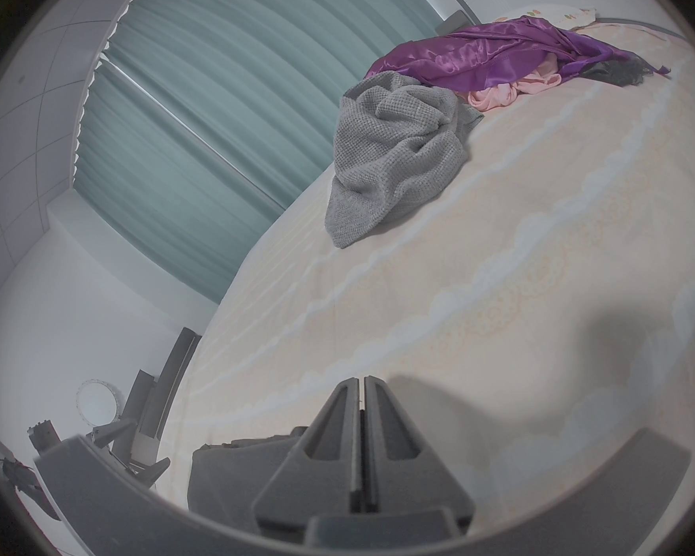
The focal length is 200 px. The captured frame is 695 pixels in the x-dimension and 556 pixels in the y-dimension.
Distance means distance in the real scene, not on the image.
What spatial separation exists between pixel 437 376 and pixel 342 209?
185 mm

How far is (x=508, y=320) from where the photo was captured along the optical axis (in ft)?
0.233

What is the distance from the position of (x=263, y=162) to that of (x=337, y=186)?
4.526ft

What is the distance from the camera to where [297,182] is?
1370 mm

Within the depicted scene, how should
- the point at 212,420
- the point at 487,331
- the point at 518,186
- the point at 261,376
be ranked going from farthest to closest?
the point at 212,420, the point at 261,376, the point at 518,186, the point at 487,331

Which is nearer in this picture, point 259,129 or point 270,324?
point 270,324

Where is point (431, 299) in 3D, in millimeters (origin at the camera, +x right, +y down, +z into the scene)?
(47, 12, 108)

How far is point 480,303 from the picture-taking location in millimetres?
85

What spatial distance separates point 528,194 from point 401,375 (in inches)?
5.04

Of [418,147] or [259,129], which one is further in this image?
[259,129]

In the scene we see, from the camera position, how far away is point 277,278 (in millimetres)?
365

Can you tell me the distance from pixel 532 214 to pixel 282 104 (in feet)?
4.891

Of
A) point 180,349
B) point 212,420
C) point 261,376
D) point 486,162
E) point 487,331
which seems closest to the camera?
point 487,331

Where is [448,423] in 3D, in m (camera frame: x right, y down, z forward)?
(0.040, 0.059, 0.066)

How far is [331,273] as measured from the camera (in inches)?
8.45

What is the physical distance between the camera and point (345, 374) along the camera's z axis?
122 mm

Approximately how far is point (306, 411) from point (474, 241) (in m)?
0.154

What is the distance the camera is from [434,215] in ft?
0.475

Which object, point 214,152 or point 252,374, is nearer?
point 252,374

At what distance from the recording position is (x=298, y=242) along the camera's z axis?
415 millimetres

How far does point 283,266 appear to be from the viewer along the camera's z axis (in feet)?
1.265

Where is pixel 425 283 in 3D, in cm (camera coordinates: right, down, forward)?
(4.6, 0.3, 11.8)

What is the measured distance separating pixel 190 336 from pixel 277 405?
2498mm
